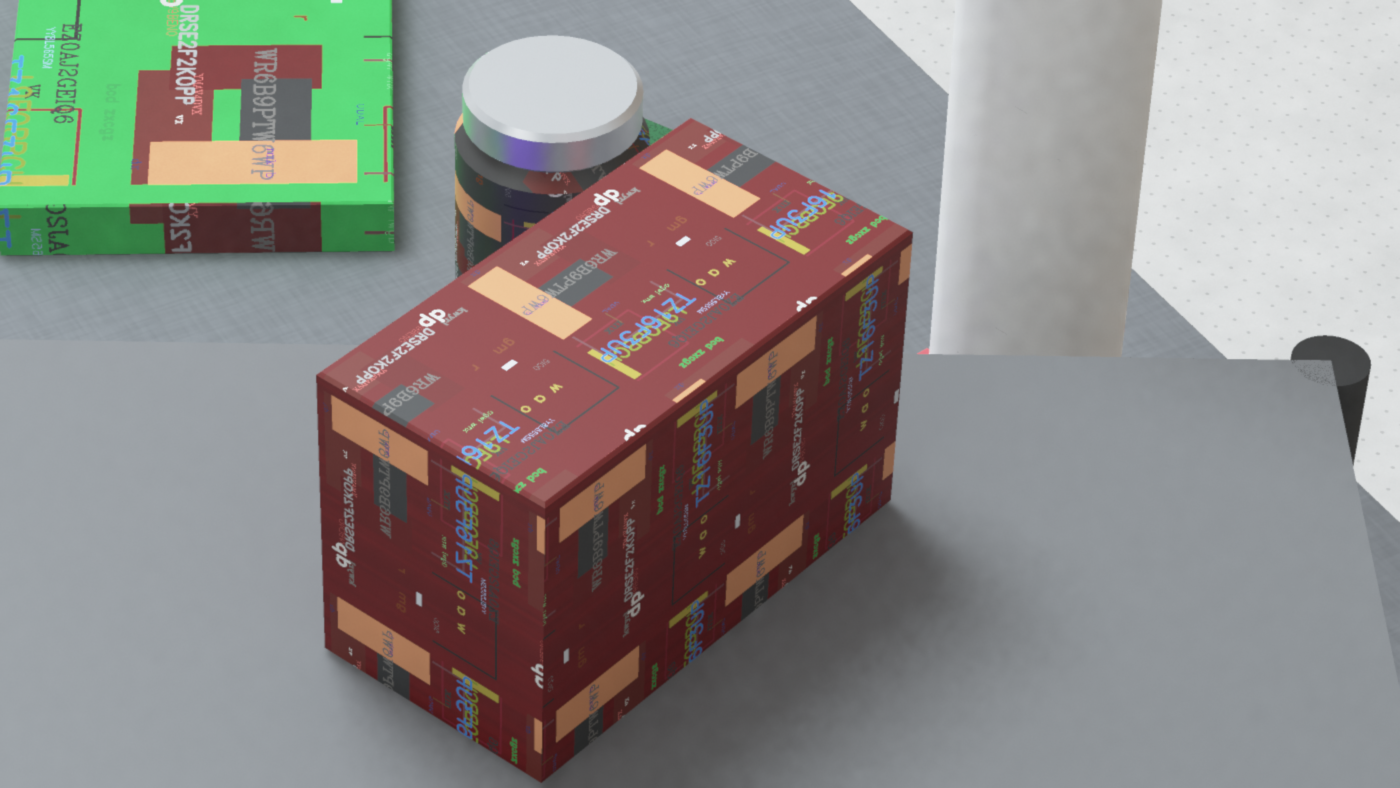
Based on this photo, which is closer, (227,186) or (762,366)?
(762,366)

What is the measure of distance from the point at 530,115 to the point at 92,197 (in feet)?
0.703

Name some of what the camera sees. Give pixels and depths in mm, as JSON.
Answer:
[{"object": "box", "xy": [610, 443], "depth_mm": 842}]

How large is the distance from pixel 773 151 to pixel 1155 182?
1.154 meters

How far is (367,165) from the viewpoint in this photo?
1.462 metres

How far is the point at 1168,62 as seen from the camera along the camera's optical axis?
2.738m

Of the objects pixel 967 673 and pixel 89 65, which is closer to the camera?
pixel 967 673

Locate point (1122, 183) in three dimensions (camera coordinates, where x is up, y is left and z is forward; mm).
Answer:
(53, -107, 1061)

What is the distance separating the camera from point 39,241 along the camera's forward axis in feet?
4.748

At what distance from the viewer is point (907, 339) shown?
1433 mm

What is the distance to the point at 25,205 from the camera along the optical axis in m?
1.438

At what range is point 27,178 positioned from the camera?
144.9 centimetres

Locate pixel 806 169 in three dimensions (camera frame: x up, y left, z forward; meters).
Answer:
(0.081, -0.038, 1.506)

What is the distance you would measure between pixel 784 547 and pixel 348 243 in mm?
564

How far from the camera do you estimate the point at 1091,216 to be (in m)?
1.061

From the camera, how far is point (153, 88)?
4.896 ft
